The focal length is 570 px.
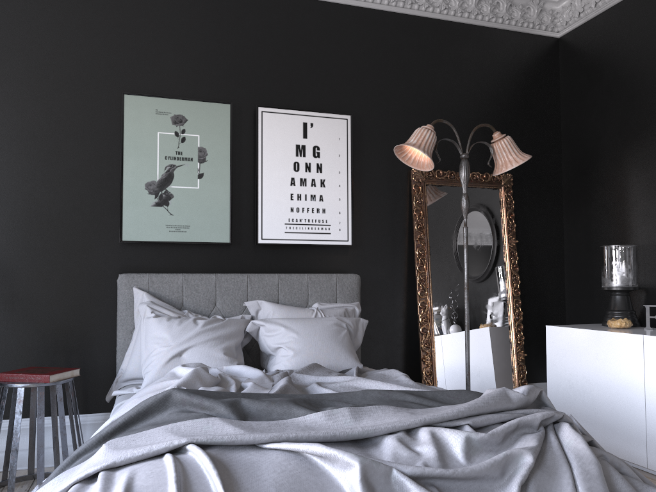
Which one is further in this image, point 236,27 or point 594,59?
point 594,59

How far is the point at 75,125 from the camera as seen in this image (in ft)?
13.1

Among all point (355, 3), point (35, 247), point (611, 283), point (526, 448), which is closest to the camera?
point (526, 448)

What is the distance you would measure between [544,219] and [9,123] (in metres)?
4.40

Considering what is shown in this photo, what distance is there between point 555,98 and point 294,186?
8.88ft

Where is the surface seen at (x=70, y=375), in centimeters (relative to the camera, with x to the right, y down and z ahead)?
(-152, 70, 335)

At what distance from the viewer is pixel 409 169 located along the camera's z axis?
4793 millimetres

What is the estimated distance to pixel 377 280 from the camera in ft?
15.3

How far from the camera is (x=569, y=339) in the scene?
14.0ft

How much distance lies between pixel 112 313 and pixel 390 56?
303 cm

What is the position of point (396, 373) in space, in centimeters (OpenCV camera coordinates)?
(40, 67, 329)

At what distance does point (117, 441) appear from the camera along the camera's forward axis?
192 cm

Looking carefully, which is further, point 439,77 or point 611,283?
point 439,77

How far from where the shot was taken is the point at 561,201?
5.26 meters

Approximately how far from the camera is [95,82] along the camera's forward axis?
4.06 m

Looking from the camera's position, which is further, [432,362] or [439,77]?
[439,77]

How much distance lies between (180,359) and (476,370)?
98.7 inches

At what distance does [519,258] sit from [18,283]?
158 inches

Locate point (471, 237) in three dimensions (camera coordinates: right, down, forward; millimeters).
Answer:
(1232, -166, 4864)

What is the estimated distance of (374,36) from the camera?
4753 mm

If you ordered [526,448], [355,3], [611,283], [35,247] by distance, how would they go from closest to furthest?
[526,448], [35,247], [611,283], [355,3]

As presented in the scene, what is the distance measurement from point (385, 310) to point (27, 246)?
2.69 metres

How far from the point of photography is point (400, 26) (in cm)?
483
